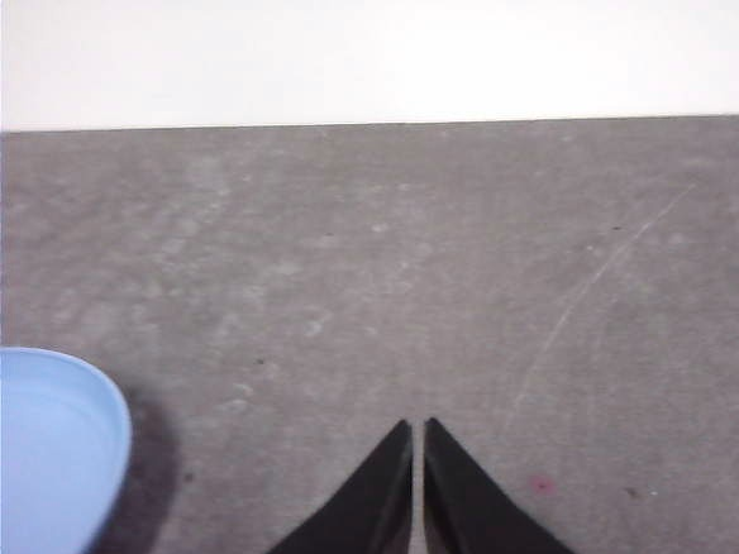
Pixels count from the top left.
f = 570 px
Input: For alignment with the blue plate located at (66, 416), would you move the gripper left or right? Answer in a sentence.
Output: Relative to the gripper, the blue plate located at (66, 416) is on the left.
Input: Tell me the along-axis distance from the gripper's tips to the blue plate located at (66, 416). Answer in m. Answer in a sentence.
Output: The approach depth from the fingertips to the blue plate located at (66, 416) is about 0.139 m.
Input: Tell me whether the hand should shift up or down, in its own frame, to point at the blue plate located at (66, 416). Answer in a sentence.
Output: In the gripper's own frame, pointing straight at the blue plate located at (66, 416) requires the gripper to move down.
